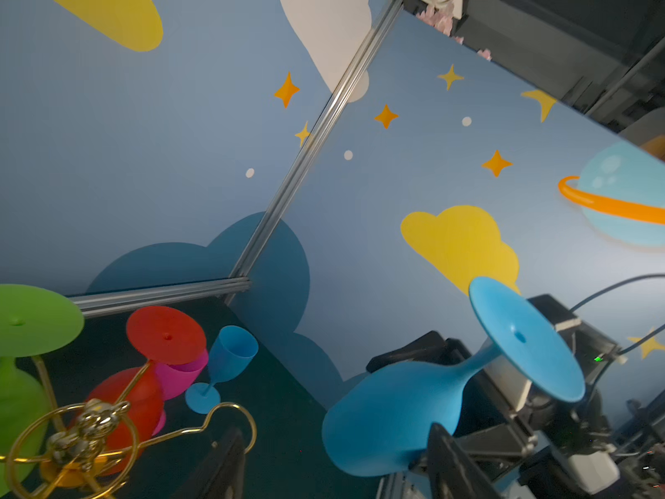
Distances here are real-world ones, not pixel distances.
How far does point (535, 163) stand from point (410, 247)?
0.330 meters

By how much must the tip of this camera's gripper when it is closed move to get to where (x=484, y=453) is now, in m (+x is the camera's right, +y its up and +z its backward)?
(0.106, -0.072, -0.093)

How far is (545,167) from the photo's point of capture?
0.655m

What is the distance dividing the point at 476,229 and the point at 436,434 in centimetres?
71.1

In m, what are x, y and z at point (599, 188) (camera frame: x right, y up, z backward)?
(0.585, 0.121, -0.621)

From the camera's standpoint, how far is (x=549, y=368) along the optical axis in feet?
0.436

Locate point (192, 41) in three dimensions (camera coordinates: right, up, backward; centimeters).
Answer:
(-20.9, 28.6, -45.2)

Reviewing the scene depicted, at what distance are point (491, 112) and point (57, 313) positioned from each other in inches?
32.99

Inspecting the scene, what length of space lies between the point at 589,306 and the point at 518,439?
2.045 ft

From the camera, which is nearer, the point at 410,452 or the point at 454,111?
the point at 410,452

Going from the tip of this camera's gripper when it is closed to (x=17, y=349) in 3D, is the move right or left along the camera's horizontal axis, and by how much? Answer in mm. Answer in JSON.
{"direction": "left", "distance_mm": 220}

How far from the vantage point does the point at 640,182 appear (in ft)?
1.961

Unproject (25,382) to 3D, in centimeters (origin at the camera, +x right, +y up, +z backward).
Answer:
(-26.6, -10.7, -23.6)

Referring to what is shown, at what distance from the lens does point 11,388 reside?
218 millimetres

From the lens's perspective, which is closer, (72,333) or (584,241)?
(72,333)

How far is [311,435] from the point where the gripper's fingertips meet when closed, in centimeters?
69.9

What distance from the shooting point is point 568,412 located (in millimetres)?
246

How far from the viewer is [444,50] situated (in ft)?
2.393

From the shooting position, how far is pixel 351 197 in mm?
810

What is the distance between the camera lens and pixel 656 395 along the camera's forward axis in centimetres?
57.0

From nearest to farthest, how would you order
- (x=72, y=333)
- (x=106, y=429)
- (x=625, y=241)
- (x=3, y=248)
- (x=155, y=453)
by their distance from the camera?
(x=106, y=429), (x=72, y=333), (x=3, y=248), (x=155, y=453), (x=625, y=241)

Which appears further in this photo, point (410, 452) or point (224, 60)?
point (224, 60)

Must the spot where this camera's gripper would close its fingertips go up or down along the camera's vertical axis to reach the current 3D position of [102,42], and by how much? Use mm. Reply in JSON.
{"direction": "up", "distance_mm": 295}

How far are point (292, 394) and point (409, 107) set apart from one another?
0.776 m

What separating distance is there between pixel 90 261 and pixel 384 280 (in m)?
0.648

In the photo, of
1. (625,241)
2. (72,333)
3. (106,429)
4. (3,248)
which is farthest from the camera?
(625,241)

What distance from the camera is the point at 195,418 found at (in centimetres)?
53.6
